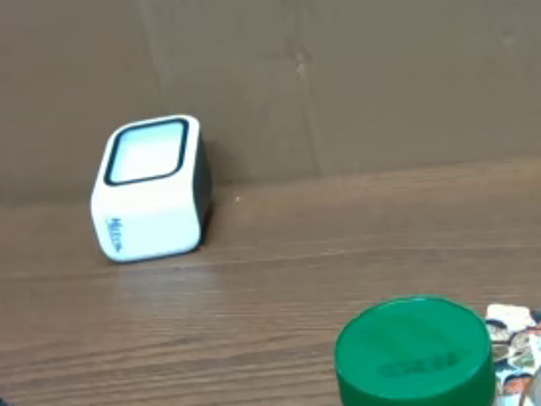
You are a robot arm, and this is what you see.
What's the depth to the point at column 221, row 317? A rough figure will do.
47 centimetres.
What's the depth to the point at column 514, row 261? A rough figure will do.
44 centimetres.
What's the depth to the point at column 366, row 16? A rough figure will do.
57 centimetres.
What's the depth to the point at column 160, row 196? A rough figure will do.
55 centimetres.
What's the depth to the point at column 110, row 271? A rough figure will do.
57 centimetres.
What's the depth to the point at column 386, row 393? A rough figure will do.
24 centimetres.
